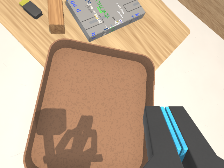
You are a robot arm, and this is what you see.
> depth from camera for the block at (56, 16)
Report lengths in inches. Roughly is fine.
I'd say 14 in.
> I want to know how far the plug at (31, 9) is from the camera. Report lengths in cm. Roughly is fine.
The camera is 39 cm from the plug at (31, 9).
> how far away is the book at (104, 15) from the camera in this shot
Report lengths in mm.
418 mm, roughly.
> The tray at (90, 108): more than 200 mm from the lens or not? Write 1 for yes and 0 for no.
1
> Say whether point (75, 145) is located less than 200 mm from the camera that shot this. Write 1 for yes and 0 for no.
0
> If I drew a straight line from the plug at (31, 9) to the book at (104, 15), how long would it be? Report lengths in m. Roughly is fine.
Straight line: 0.19 m.
